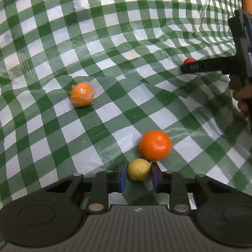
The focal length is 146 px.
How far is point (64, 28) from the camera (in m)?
0.217
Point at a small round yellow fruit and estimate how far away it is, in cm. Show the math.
Pixel: (139, 169)
Opposite edges: (138, 181), (139, 158)
Size in pixels = sqrt((139 - 138)**2 + (181 - 158)**2) = 23 px
Real size ~ 2.4 cm
Depth = focal length * real size / size in pixels = 146 * 2.4 / 23 = 15.2 cm
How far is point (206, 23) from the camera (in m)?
0.381
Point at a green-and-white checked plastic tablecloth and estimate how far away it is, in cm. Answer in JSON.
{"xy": [124, 109], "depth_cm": 21.7}
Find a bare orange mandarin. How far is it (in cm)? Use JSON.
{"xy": [155, 145], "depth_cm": 16.0}
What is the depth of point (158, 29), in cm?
32.1
